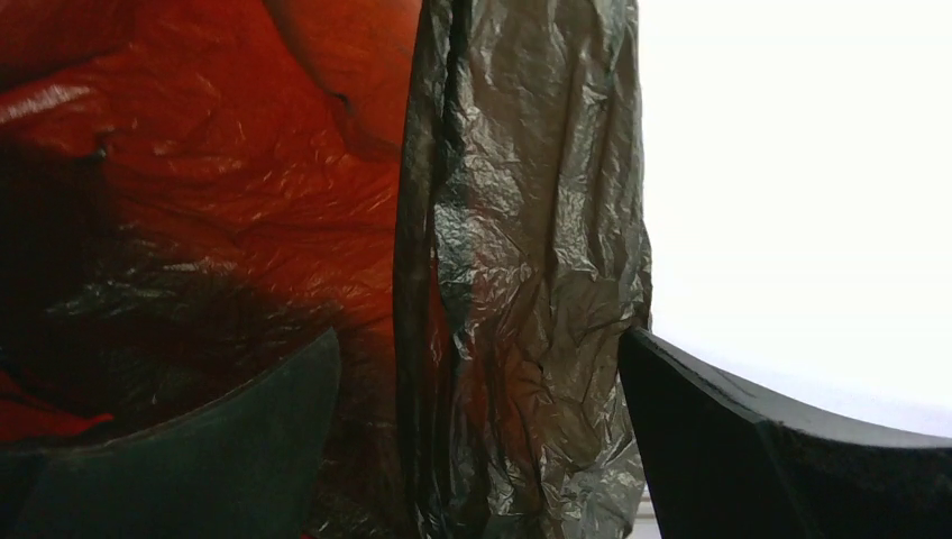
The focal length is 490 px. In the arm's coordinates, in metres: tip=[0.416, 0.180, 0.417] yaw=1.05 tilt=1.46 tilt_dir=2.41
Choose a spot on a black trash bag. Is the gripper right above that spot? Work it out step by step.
Black trash bag: pixel (523, 263)
Going straight down, the gripper lands at: (477, 334)
Gap right in the image ≈ -0.019 m (measured in the arm's xy plane; from this camera angle, the point appears right of the landing spot)
Gap up in the image ≈ 0.010 m
Image right, in the arm's axes = (cos(yaw), sin(yaw)) = (cos(1.05), sin(1.05)) = (0.498, 0.867)
Image up, in the arm's axes = (-sin(yaw), cos(yaw)) = (-0.867, 0.498)
Move = gap right · image right + gap up · image up = -0.019 · (0.498, 0.867) + 0.010 · (-0.867, 0.498) = (-0.018, -0.011) m
Goal = tip + move = (0.416, 0.180) + (-0.018, -0.011) = (0.398, 0.169) m
Length of the move = √((-0.018)² + (-0.011)²) = 0.021 m
Lined up (within 0.02 m)? 0.021 ≥ 0.02, so no
